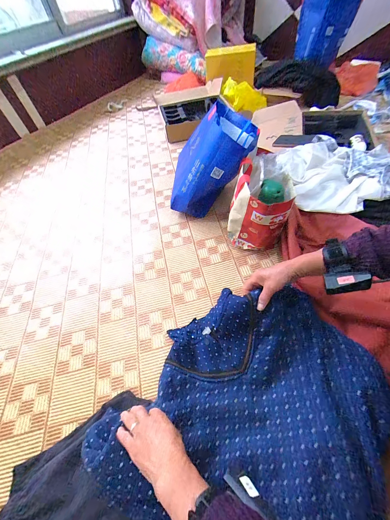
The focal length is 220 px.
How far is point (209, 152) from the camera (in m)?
0.711
